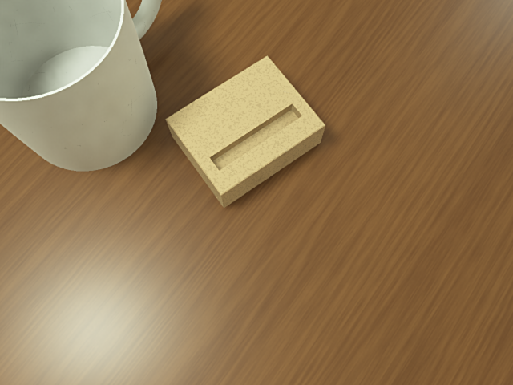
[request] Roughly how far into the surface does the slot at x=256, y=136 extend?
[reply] 0.7 cm
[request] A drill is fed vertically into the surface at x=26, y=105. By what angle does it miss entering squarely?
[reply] 90 degrees
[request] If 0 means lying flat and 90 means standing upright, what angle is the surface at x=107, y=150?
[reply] 88 degrees
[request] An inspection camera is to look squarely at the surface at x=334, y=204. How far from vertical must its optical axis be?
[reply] 0 degrees
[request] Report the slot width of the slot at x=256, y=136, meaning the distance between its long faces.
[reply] 0.9 cm
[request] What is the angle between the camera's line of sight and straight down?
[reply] 18 degrees
